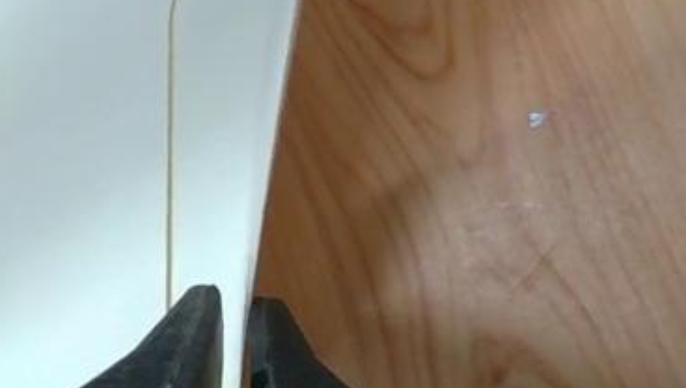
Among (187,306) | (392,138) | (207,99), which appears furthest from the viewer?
(207,99)

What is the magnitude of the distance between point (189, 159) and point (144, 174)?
1.5 cm

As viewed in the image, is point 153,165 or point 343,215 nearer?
point 343,215

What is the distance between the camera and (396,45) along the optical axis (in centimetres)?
15.9

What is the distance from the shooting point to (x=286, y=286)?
0.168 meters

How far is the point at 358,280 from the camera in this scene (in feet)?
0.524

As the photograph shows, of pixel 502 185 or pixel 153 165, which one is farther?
pixel 153 165

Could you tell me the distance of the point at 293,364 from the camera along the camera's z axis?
10.5cm

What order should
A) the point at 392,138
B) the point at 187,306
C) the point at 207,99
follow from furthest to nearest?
the point at 207,99 → the point at 392,138 → the point at 187,306

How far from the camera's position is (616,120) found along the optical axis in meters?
0.137

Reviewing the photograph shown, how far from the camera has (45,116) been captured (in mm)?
213

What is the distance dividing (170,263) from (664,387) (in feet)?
0.353

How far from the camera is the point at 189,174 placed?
0.604 feet

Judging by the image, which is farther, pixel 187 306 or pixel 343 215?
pixel 343 215

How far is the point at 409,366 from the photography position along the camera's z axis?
0.502 ft

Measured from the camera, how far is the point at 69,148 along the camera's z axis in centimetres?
20.7

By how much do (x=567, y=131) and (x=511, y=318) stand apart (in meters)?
0.034

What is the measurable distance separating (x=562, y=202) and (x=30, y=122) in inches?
5.77

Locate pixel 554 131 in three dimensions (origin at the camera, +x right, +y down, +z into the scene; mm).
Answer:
(36, -11, 142)

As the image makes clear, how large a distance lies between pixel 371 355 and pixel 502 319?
0.027m

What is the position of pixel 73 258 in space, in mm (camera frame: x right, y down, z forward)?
(-71, 17, 203)

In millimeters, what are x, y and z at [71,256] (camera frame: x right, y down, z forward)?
(-71, 16, 203)
